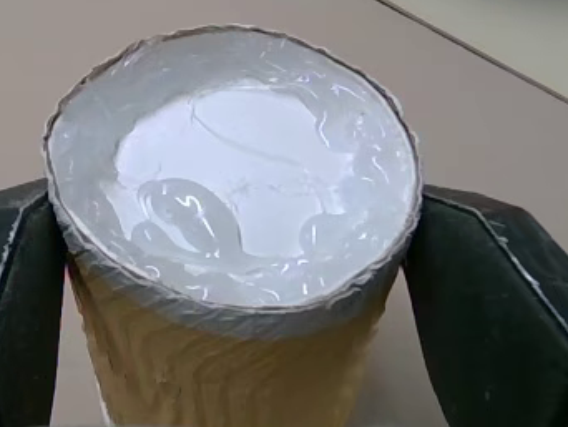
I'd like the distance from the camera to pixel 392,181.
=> 9.3 cm.
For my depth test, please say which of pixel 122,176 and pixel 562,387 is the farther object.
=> Pixel 122,176.
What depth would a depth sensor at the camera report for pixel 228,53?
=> 10.7 cm.
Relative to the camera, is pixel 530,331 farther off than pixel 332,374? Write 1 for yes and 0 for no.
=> 0
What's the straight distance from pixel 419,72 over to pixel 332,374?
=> 15.1 cm.
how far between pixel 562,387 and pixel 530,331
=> 0.6 cm.
